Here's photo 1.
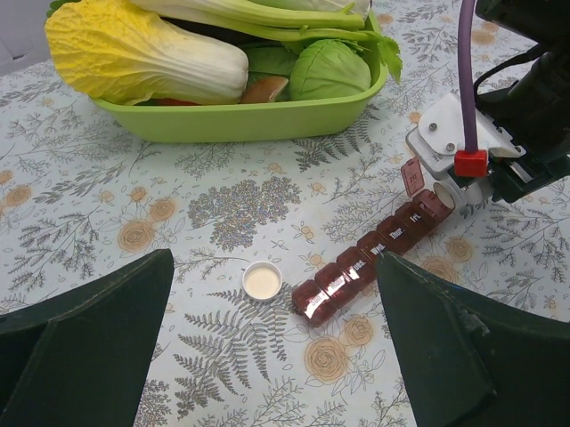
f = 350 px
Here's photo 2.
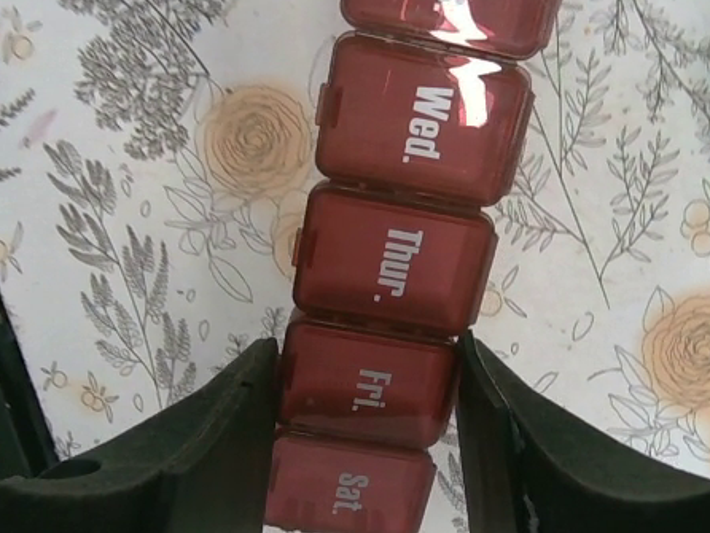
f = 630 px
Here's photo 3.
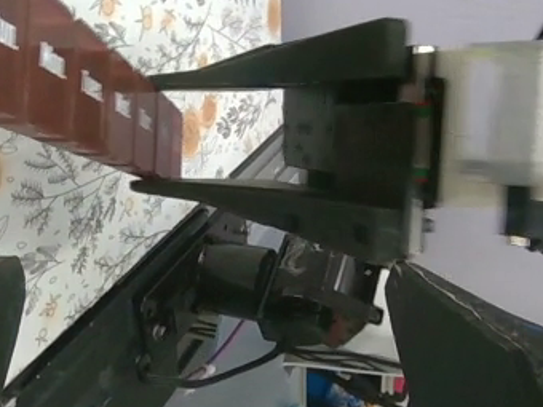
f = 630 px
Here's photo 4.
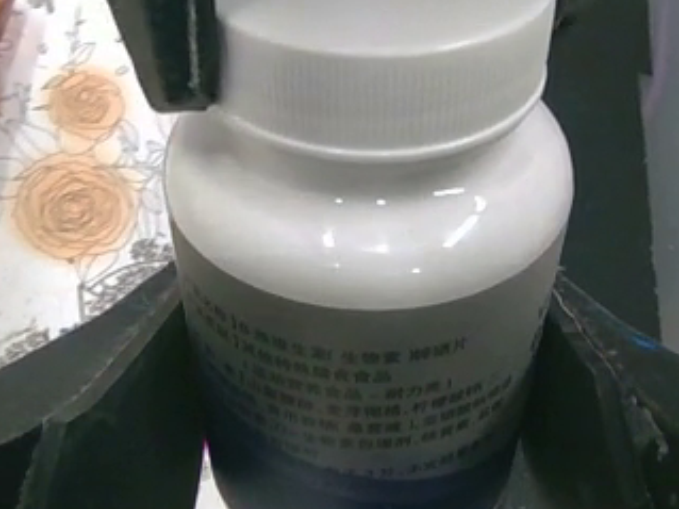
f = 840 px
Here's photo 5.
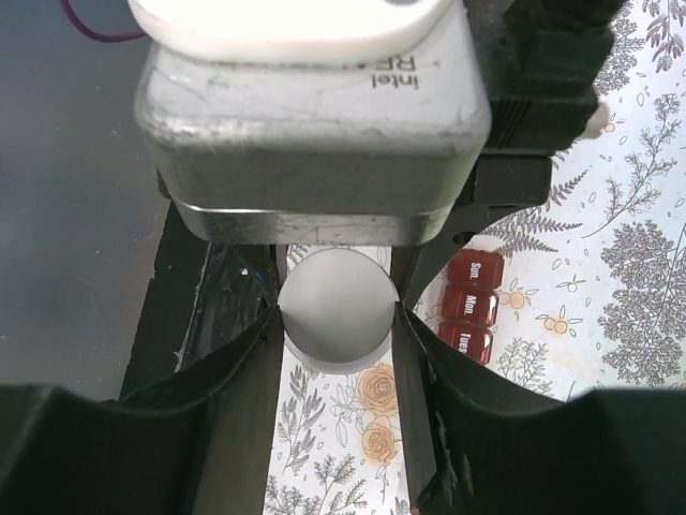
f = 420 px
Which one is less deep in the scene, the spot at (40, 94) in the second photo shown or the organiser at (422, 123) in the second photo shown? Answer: the organiser at (422, 123) in the second photo shown
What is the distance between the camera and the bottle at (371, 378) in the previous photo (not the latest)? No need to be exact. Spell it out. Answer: ninety-five millimetres
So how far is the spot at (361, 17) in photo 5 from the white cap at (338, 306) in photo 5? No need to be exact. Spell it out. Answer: one hundred four millimetres
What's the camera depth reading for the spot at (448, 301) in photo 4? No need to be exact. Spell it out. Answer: eighty-eight millimetres
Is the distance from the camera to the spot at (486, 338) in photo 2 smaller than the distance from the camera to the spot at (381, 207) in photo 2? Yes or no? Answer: no
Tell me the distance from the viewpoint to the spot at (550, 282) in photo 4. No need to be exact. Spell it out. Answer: one hundred three millimetres
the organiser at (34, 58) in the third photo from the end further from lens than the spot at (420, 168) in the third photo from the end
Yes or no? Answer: no
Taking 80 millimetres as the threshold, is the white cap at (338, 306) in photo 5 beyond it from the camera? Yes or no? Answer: yes
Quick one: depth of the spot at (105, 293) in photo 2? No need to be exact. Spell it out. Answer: two hundred twenty-seven millimetres
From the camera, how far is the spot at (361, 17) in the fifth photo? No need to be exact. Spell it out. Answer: forty-seven millimetres
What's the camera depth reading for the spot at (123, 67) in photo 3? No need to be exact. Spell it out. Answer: two hundred twenty-three millimetres
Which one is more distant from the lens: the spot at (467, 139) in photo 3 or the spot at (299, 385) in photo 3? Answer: the spot at (299, 385) in photo 3
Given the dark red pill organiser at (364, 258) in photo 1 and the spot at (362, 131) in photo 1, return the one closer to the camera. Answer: the dark red pill organiser at (364, 258) in photo 1
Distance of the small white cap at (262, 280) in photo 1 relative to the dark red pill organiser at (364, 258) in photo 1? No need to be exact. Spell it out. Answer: one hundred five millimetres
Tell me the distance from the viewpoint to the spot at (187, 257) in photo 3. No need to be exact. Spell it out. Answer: five hundred millimetres
